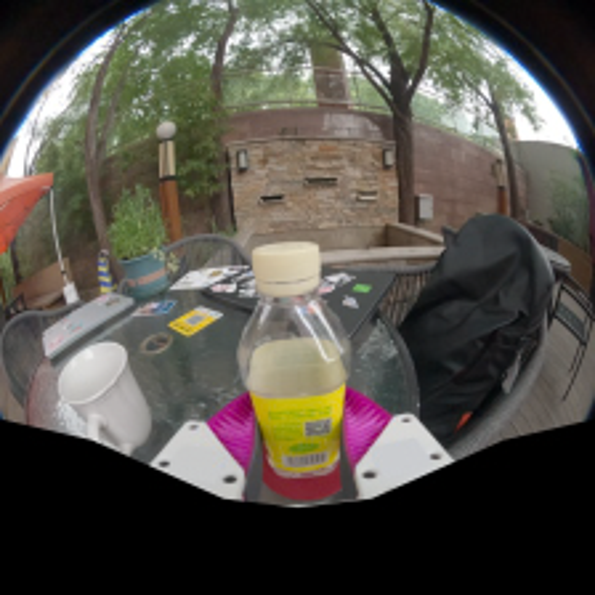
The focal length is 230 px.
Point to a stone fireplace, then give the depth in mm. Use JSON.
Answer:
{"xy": [314, 173], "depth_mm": 3099}

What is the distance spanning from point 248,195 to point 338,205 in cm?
137.0

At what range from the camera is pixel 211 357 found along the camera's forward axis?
1.043ft

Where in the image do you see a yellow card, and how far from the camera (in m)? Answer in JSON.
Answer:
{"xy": [195, 322], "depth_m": 0.415}

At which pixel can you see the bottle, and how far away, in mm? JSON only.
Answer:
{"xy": [296, 359], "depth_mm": 95}

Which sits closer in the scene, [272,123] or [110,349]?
[110,349]

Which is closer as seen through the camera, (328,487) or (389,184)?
(328,487)

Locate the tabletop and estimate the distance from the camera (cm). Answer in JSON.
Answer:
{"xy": [208, 373], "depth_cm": 28.6}

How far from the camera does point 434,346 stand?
37.4cm

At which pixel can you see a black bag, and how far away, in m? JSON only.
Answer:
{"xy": [479, 314], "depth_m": 0.312}

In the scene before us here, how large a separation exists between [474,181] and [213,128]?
509.0cm

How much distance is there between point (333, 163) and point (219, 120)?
1785 millimetres

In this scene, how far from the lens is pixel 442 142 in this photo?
3069 millimetres

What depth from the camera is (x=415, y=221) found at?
374.9cm

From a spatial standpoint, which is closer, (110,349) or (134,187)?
(110,349)

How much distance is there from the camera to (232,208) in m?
3.204

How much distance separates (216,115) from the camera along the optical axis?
208.9cm

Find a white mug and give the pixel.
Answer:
(104, 394)

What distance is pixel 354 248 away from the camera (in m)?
3.621

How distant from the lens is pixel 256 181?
3053 millimetres

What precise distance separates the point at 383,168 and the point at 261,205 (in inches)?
80.62

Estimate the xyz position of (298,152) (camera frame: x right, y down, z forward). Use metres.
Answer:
(-0.002, -2.105, 2.940)

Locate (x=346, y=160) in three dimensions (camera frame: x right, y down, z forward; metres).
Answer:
(0.727, -2.068, 3.057)
